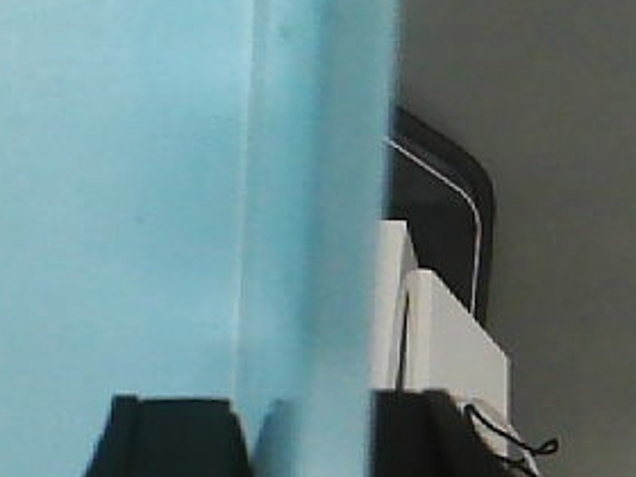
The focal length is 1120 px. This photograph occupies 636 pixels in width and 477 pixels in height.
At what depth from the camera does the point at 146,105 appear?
0.175m

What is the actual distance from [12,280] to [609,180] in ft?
2.805

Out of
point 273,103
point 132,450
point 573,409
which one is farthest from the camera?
point 573,409

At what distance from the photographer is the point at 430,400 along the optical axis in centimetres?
11.2

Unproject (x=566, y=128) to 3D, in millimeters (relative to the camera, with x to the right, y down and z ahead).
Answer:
(225, -100, 1020)

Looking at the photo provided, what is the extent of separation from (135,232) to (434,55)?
89.6 cm

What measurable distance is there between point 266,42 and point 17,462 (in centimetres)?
8.2

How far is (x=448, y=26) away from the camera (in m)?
1.047

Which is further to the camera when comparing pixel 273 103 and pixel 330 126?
pixel 273 103

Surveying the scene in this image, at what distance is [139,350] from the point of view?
18.5cm

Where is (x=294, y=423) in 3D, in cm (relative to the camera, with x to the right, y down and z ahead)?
(-0.2, 1.4, 8.8)

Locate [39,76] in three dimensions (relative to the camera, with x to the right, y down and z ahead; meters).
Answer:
(-0.043, -0.025, 0.172)

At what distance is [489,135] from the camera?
42.28 inches

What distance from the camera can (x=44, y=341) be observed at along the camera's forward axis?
0.184m

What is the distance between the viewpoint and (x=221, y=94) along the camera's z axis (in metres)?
0.175

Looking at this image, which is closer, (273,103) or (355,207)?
(355,207)

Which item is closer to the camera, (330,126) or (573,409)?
(330,126)

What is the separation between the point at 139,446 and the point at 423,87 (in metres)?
0.966

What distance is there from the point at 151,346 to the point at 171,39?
0.166ft

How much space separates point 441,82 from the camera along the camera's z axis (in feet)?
3.453

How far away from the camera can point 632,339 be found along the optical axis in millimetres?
1037

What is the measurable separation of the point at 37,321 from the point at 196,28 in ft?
0.180

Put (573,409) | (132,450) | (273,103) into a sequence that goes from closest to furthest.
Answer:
1. (132,450)
2. (273,103)
3. (573,409)
